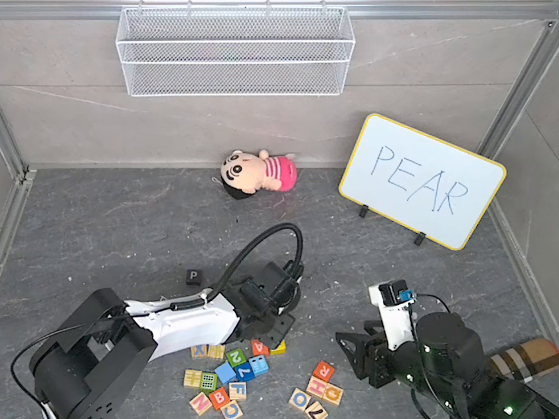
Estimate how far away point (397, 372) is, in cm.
67.1
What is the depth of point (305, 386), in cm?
87.4
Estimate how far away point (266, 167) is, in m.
1.14
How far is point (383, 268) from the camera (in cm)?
104.9
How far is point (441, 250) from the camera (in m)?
1.07
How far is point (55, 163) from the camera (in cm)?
126.4
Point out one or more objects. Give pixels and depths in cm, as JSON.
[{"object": "wooden N block", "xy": [202, 403], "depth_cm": 84.9}, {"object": "white wire mesh basket", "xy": [298, 58], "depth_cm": 95.5}, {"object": "whiteboard with yellow frame", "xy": [441, 190], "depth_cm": 102.5}, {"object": "wooden 7 block", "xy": [316, 412], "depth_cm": 83.7}]
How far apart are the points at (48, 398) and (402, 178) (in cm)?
84.3
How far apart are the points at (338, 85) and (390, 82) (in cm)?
18.5
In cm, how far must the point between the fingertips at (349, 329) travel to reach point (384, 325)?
10.3
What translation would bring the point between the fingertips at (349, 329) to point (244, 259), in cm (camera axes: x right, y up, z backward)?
-17.2, 12.2, 7.8
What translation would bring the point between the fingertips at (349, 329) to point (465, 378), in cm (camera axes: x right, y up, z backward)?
8.4, -0.4, 21.0
